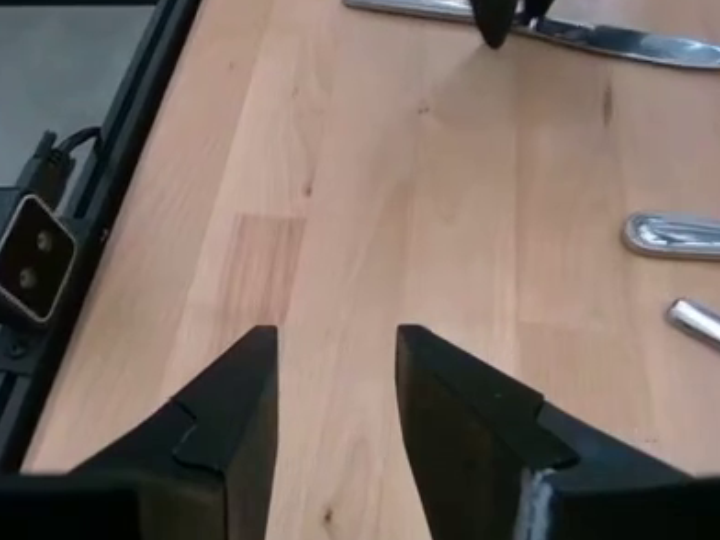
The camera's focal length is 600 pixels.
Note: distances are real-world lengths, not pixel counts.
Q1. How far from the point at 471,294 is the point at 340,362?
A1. 2.4 inches

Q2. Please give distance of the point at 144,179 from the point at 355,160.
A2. 4.3 inches

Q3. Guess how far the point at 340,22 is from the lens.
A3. 13.7 inches

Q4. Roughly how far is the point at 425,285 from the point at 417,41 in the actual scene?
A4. 6.1 inches

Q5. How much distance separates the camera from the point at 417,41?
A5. 13.2 inches

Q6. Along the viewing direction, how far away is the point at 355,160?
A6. 11.7 inches

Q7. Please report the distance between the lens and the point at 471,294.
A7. 10.2 inches

